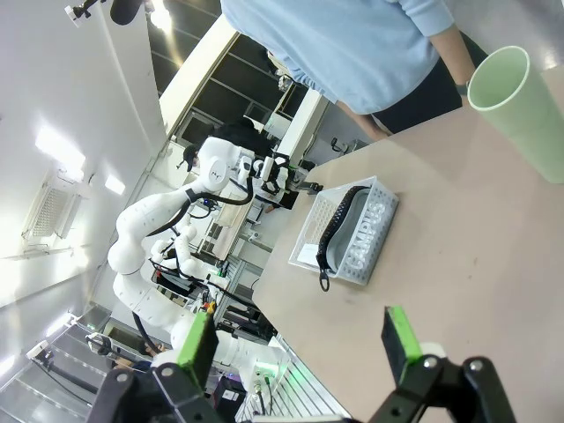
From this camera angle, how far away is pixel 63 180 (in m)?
2.81

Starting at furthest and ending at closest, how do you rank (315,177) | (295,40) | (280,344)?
(315,177), (280,344), (295,40)

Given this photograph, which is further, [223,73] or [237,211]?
[223,73]

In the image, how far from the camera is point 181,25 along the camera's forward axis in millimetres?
4260

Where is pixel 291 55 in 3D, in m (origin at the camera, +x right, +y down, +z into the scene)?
(0.022, -0.421, 0.744)

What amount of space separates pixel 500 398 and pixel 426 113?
2.522 ft

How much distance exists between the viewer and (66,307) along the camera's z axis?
3.96 meters

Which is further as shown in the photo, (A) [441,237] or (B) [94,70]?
(B) [94,70]

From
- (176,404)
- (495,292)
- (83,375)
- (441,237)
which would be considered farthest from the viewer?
(83,375)

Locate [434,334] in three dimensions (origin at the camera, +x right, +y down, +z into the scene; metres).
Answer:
(0.207, 0.157, 0.378)

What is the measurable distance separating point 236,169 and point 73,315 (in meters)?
4.90

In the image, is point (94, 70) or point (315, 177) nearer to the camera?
point (315, 177)

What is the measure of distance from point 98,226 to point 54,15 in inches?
136.71

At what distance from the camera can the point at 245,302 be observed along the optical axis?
249.8cm

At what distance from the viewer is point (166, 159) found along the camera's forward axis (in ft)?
18.23

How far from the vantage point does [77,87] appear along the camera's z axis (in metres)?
2.35

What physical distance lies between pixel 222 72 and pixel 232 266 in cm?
415.7

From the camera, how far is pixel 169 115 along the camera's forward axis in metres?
5.09

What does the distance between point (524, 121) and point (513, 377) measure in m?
0.26

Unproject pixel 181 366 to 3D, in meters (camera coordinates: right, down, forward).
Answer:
(-0.032, 0.047, 0.091)

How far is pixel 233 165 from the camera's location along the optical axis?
104.2cm

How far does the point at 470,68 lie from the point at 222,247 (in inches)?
92.61

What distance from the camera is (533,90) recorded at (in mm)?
206
